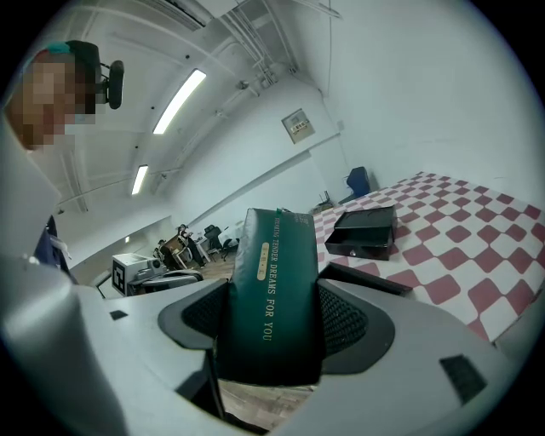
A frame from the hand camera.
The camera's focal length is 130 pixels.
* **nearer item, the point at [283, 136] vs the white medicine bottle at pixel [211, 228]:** no white medicine bottle in this image
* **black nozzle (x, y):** not in this picture
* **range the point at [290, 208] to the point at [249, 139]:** 5.8 ft
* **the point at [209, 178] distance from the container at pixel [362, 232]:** 11.5 ft
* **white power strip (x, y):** white power strip not visible
